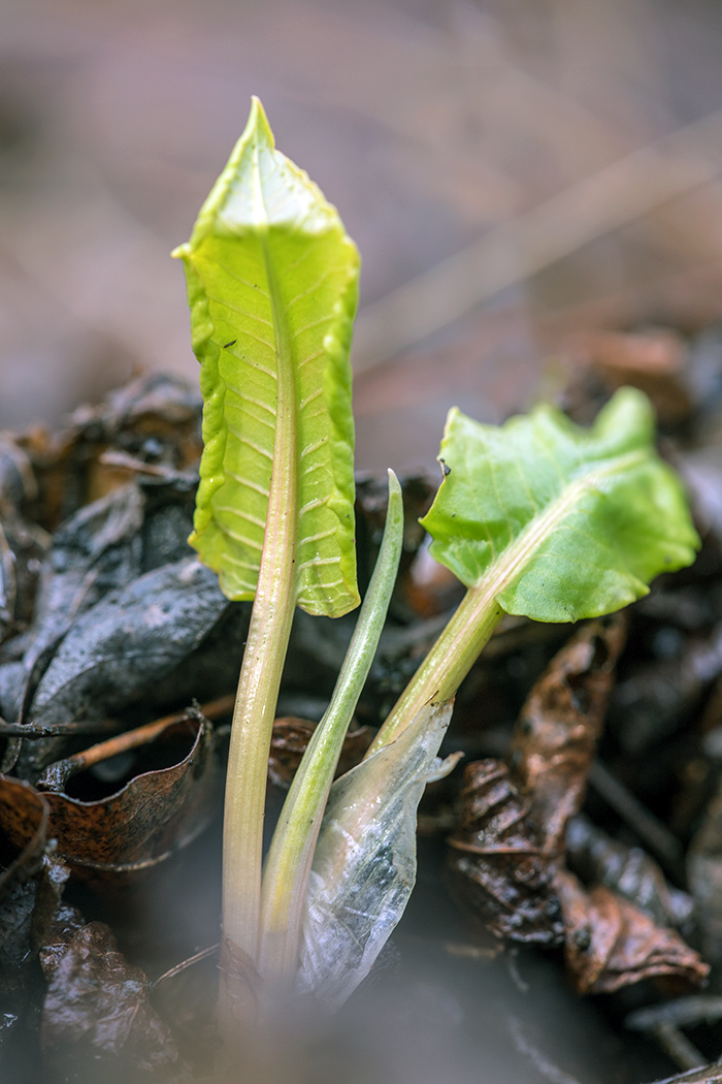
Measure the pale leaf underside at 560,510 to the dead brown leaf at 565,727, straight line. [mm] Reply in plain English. About 28 millimetres, straight-line.
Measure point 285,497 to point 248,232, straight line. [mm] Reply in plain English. About 27 millimetres, straight-line.
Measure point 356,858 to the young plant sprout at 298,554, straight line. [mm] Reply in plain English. About 32 millimetres, straight-line.
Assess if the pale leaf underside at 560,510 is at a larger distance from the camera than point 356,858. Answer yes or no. yes
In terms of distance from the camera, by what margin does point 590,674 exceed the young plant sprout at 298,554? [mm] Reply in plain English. That's about 22 millimetres.
